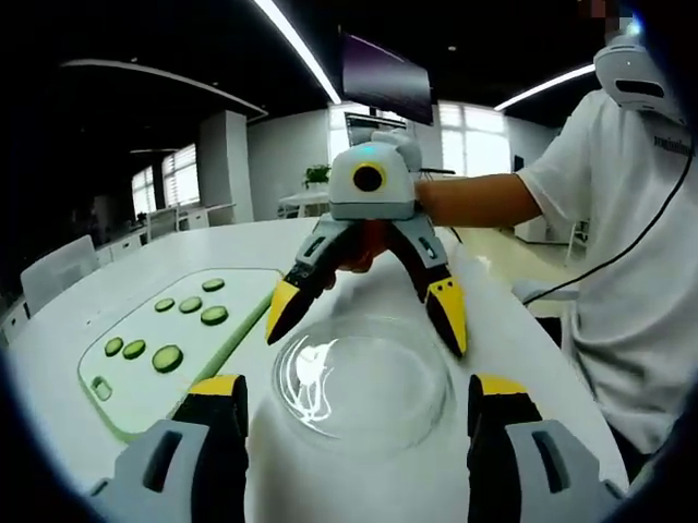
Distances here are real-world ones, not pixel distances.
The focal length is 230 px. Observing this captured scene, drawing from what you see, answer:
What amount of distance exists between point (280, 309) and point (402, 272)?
18.0cm

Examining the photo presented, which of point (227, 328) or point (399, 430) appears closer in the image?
point (399, 430)

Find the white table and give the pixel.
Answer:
(131, 278)

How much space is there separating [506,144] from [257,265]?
5458 millimetres

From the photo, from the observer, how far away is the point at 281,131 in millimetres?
4203

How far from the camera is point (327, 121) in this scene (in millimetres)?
4049

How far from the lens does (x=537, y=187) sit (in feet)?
0.793

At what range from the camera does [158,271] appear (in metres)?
0.351

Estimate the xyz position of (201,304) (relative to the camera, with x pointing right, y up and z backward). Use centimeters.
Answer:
(-17.7, -4.5, -21.9)

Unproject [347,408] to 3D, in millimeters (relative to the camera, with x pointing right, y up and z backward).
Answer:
(-5, -82, -115)

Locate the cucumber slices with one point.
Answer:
(166, 357)

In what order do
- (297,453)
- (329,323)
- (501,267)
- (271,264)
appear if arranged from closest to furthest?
(297,453) < (329,323) < (271,264) < (501,267)

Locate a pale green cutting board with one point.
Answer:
(142,398)

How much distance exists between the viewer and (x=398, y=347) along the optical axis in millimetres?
164

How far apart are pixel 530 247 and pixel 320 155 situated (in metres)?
4.183

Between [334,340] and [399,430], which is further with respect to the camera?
[334,340]

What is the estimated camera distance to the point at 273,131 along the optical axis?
13.815 feet

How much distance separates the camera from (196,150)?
11.062 feet

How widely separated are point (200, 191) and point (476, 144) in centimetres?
569.6

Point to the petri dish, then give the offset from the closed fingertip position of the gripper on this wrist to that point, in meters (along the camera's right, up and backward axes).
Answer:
[360, 384], offset (0.006, -0.025, -0.008)

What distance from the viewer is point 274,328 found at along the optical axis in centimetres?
15.4
